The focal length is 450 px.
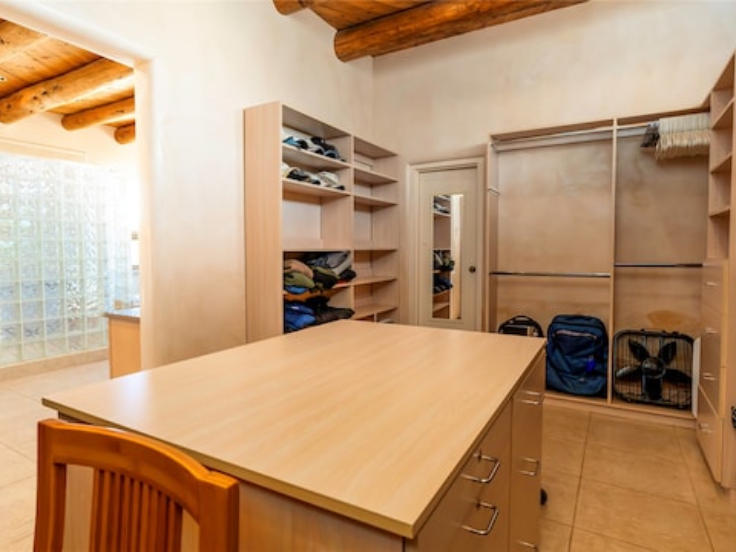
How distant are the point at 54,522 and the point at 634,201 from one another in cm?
388

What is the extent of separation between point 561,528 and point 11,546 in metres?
2.23

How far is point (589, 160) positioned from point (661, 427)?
6.51ft

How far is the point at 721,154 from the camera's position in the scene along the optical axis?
2.66 m

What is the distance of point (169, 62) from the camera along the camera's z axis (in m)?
2.35

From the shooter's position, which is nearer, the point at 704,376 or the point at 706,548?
the point at 706,548

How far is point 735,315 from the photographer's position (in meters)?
2.16

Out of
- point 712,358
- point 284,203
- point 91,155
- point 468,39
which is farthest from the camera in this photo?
point 91,155

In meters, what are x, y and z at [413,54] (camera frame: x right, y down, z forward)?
(0.41, -2.04, 4.16)

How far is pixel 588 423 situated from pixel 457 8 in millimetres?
3064

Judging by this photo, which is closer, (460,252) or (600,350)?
(600,350)

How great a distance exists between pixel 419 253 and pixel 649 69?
7.20ft

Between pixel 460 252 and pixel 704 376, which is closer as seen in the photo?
pixel 704 376

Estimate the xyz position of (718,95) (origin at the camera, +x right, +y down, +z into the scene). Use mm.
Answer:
(1978, -1023, 2675)

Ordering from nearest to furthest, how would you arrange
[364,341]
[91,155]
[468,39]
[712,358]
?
[364,341] < [712,358] < [468,39] < [91,155]

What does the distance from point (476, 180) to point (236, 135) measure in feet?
7.05

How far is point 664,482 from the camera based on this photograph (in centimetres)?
235

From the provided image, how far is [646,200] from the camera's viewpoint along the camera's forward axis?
11.4 feet

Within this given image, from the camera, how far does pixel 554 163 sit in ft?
12.2

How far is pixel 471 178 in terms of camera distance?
13.2ft

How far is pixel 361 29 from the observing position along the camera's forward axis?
148 inches

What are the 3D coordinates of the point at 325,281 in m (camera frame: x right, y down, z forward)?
(-0.30, 0.04, 3.07)

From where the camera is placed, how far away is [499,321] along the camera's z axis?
157 inches
